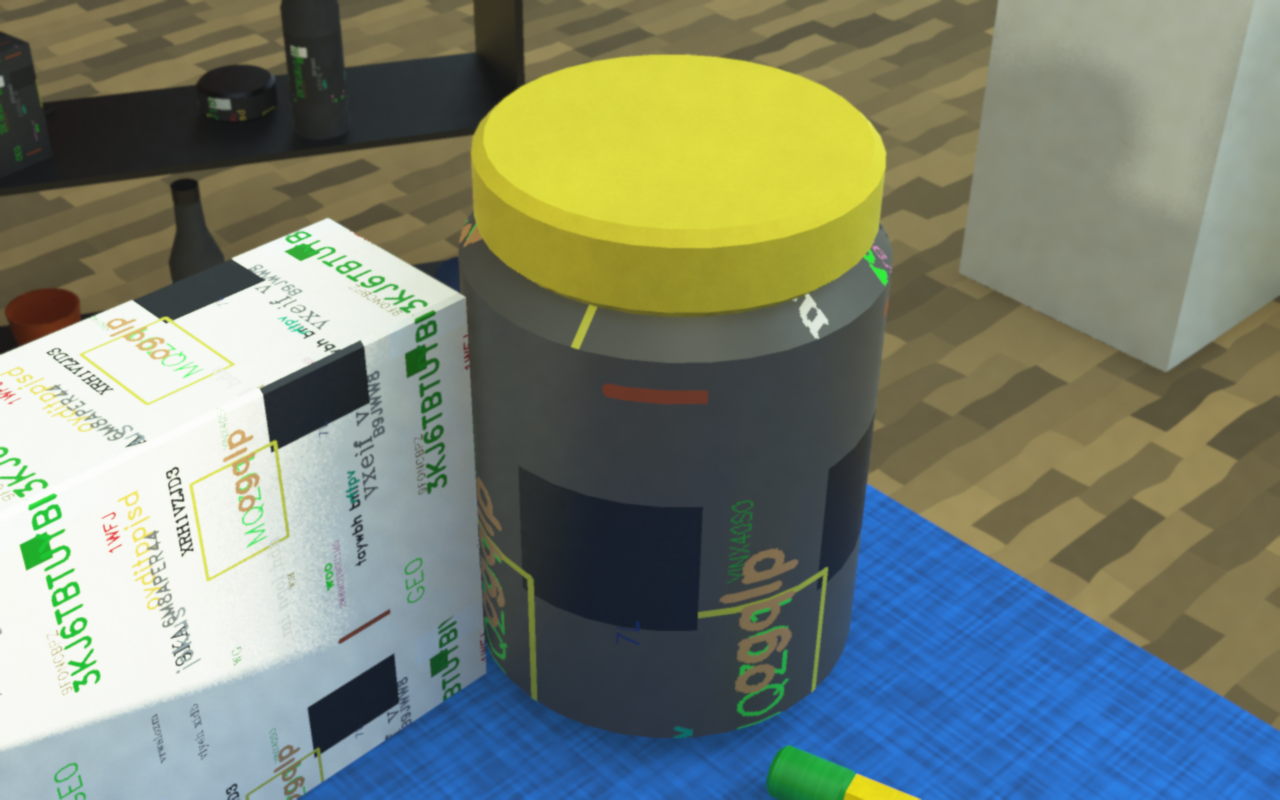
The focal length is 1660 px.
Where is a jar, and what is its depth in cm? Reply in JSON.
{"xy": [672, 385], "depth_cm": 24.9}
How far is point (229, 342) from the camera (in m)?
0.252
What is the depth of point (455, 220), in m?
2.214
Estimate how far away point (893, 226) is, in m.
2.217
